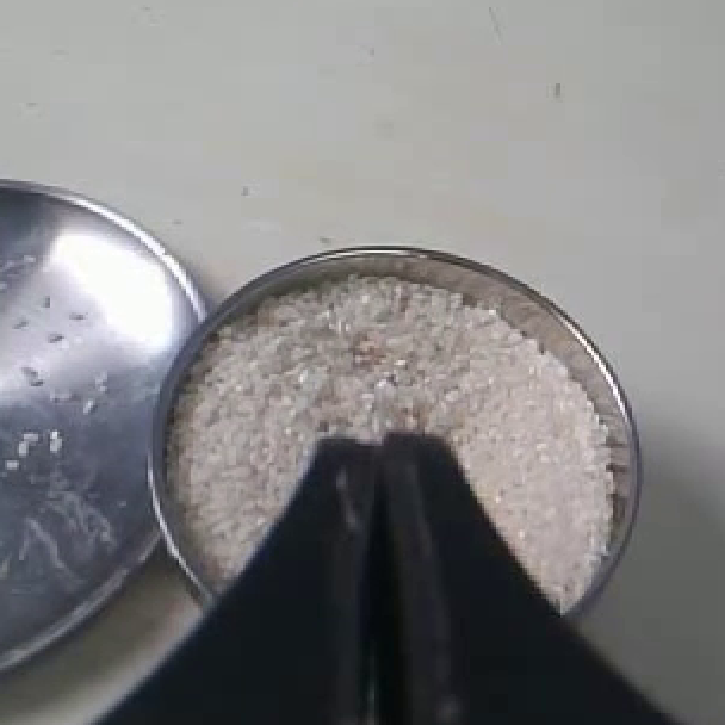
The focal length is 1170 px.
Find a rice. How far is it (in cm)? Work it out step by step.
Pixel: (354, 356)
Edge pixels: (174, 421), (607, 451)
Size in the image = √((607 − 174)² + (451 − 421)²) = 434 px
True size ≈ 12.6 cm
Depth = focal length × true size / size in the image = 1170 × 12.6 / 434 = 34.0 cm
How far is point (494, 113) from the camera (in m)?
0.528
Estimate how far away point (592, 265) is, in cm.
46.9
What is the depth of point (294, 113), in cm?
52.0
